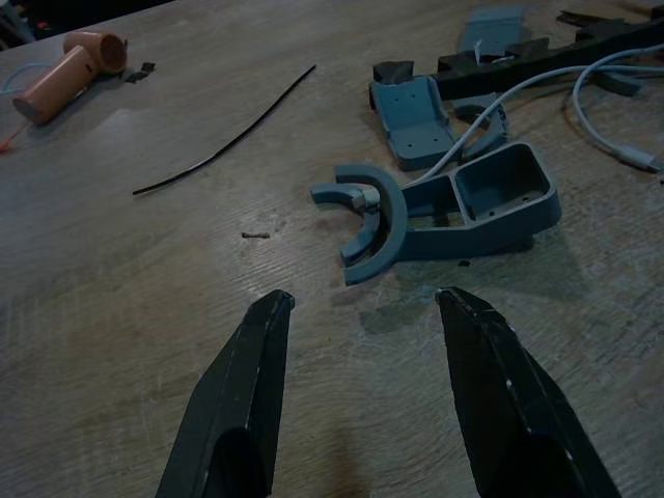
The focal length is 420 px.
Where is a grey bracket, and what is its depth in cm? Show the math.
Pixel: (409, 106)
Edge pixels: (386, 130), (443, 108)
Span in pixels = sqrt((443 - 386)^2 + (130 - 108)^2) = 61 px
Actual span ≈ 4.0 cm
Distance = focal length * actual span / span in pixels = 420 * 4.0 / 61 = 27.5 cm
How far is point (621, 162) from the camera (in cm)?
24.6
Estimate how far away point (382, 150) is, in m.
0.28
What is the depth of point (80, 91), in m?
0.40
